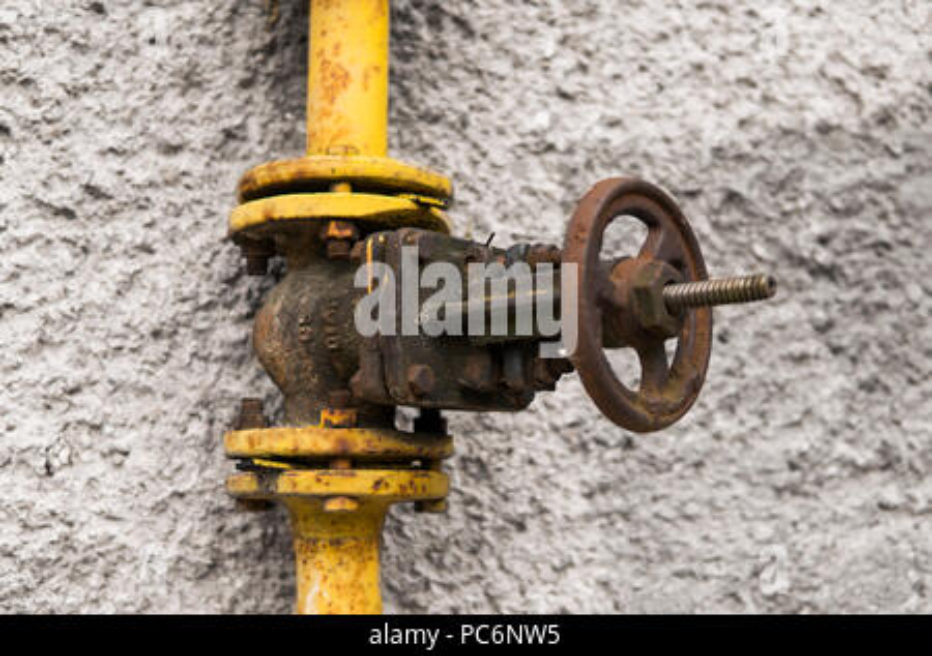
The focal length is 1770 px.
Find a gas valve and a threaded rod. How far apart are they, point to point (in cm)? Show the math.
Gas valve: at (595, 311), depth: about 109.6 cm
Threaded rod: at (719, 290), depth: about 109.6 cm
Gap across the image: about 7.8 cm
Depth gap = 109.6 - 109.6 = 0.0 cm
Total distance = sqrt(gap across the image^2 + depth gap^2) = sqrt(7.8^2 + 0.0^2) = 7.8 cm
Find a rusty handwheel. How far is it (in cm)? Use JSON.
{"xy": [638, 305], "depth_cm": 111.7}
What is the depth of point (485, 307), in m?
1.155
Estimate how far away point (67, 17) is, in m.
1.325
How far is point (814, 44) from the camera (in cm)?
146.3
